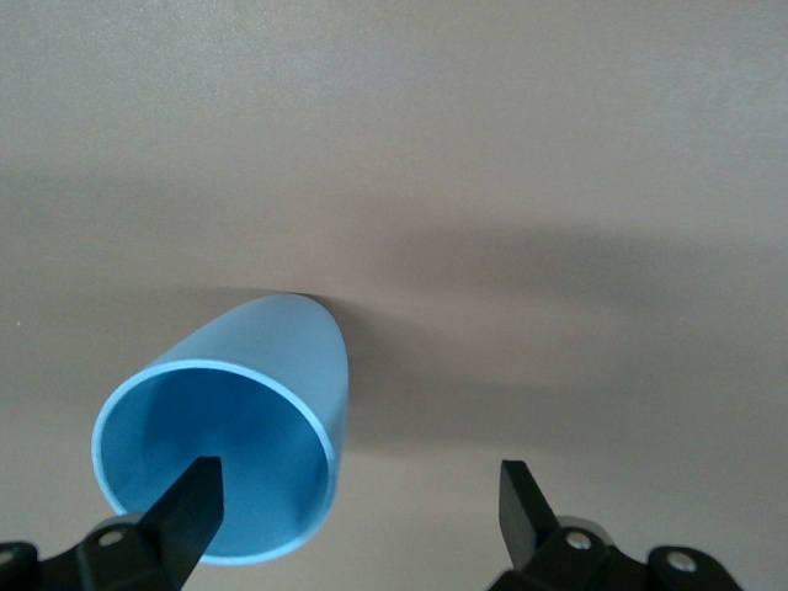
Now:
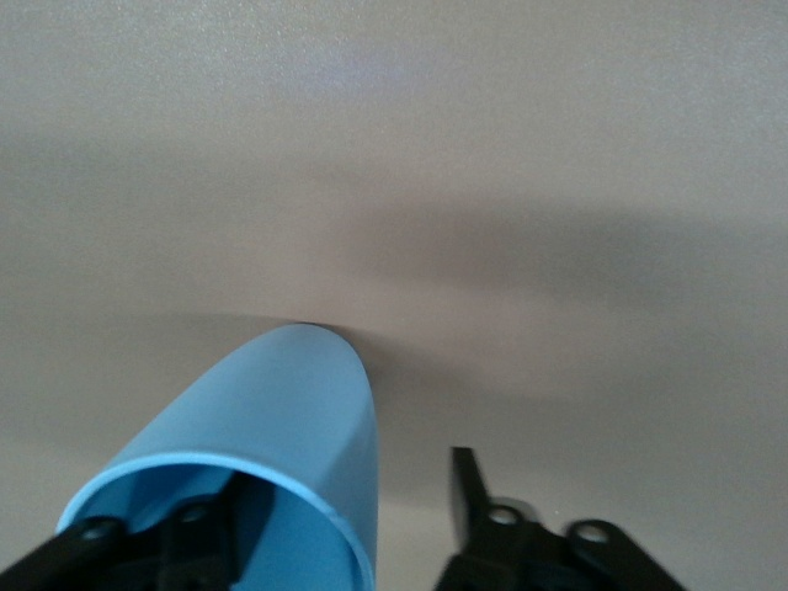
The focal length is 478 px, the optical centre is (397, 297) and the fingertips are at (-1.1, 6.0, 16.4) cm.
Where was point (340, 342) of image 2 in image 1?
[321, 309]
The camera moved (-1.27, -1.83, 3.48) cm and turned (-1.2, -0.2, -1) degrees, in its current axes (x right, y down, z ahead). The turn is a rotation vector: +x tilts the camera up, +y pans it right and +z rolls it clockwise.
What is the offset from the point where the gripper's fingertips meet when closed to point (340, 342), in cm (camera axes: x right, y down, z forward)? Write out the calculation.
In image 1: (321, 309)
Lens distortion: small
Corrected for the turn = (321, 309) rotated by (1.2, 0.2, 1) degrees = (323, 298)
Disparity in y = 298 - 342 = -44 px
Pixels from centre = 298 - 297 = 1 px
Depth = (focal length * move down - pixels from centre * move ahead) / disparity = (478 * (-1.83) - 1 * 3.48) / (-44) = (-874.74 - 3.48) / (-44) = -878.22 / (-44) = 20.0 cm
Right of the camera = (x - centre x) * depth / focal length = (340 - 397) * 20.0 / 478 = -2.4 cm
Down from the camera = (y - centre y) * depth / focal length = (342 - 297) * 20.0 / 478 = 1.9 cm
From the fingertips = (right, down, depth) - fingertips = (-2.4, 1.9, 20.0) - (-1.1, 6.0, 16.4) = (-1.3, -4.1, 3.6) cm
Between the fingers? no
